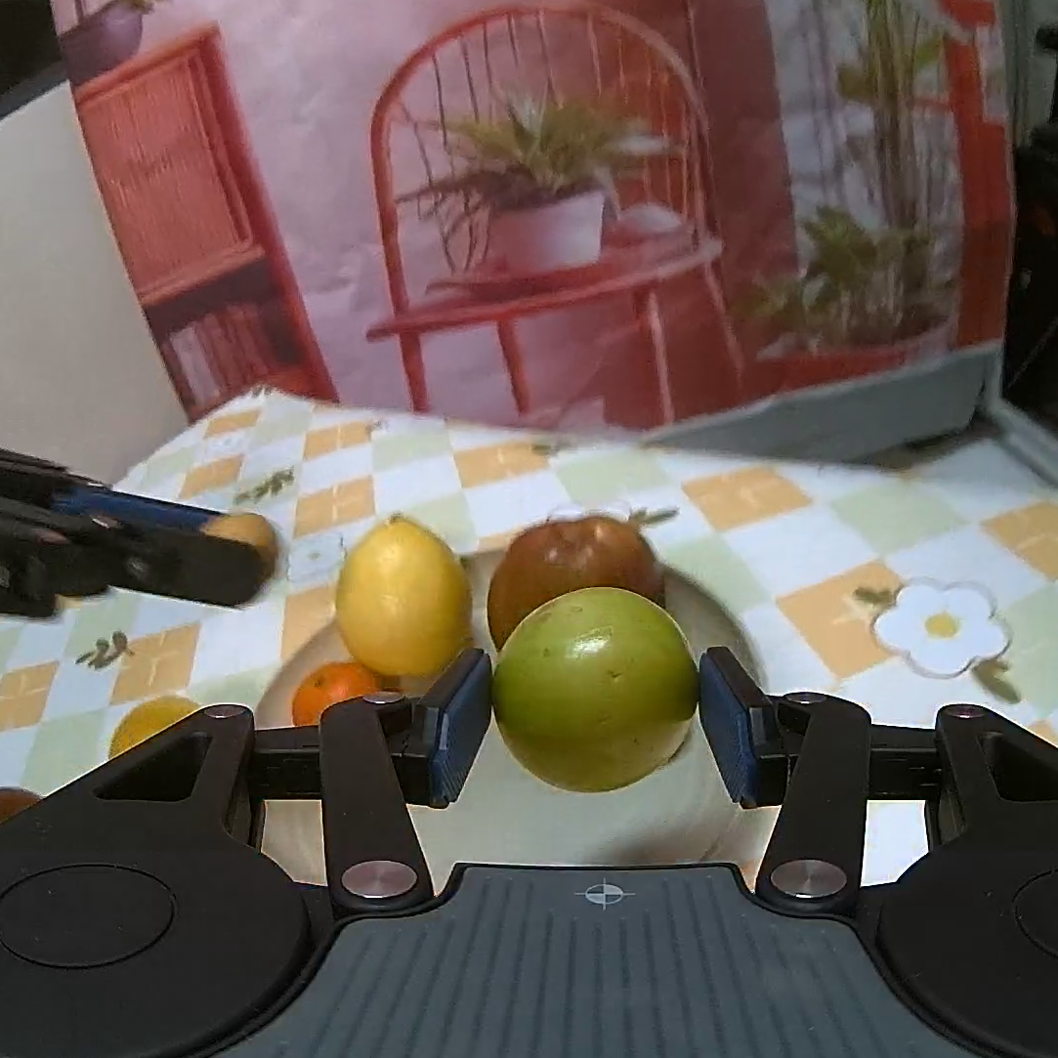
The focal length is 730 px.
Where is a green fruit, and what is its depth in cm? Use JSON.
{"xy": [593, 677], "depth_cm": 13.0}
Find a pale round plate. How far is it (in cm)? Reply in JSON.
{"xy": [675, 814], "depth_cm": 21.8}
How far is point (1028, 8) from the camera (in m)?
0.815
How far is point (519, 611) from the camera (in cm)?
25.9
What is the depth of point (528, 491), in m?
0.416
